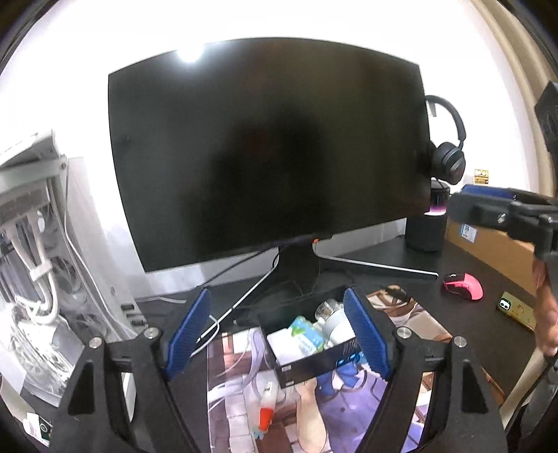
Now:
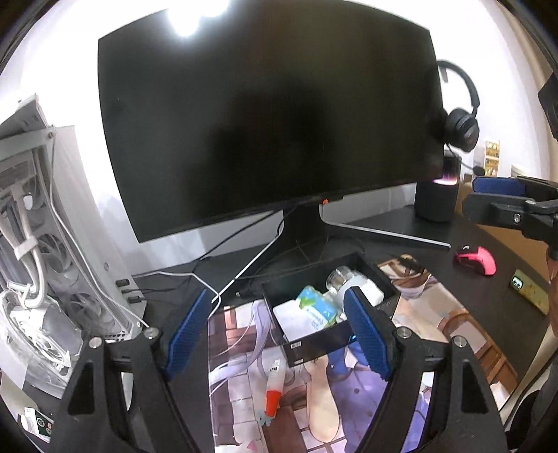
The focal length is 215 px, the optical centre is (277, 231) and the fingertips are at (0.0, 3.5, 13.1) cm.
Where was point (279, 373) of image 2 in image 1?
[271, 394]
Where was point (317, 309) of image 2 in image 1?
[307, 337]
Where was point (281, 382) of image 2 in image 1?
[273, 401]
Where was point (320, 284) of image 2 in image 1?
[310, 314]
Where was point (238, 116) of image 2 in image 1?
[237, 151]
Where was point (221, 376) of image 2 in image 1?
[219, 395]
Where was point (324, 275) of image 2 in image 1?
[314, 306]
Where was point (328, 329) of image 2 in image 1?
[317, 355]
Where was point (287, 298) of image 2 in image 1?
[280, 327]
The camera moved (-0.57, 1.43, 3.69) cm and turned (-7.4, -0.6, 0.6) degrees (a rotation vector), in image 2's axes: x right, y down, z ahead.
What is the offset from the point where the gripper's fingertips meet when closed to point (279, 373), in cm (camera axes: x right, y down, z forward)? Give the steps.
Match in image 1: (271, 394)
Lens distortion: too large to triangulate
Estimated depth: about 23.6 cm
Right of the camera: about 0.3 cm
Down from the camera: about 18.7 cm
From the fingertips = (right, down, depth) - fingertips = (0.3, 18.7, 23.6) - (0.0, 3.5, 13.1) = (0.3, 15.2, 10.5) cm
Between the fingers? no
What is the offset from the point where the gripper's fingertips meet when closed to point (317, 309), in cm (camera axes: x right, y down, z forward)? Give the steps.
Match in image 1: (307, 337)
Lens distortion: small
With the camera's turn undone = (307, 337) rotated by (7.4, 0.6, -0.6) degrees = (309, 304)
Disparity in x = 309 - 317 = -8 px, too small to triangulate
Estimated depth: about 30.7 cm
Right of the camera: about 6.1 cm
Down from the camera: about 11.8 cm
From the fingertips = (right, down, depth) - fingertips = (6.1, 11.8, 30.7) - (0.0, 3.5, 13.1) = (6.1, 8.3, 17.6) cm
Between the fingers? no
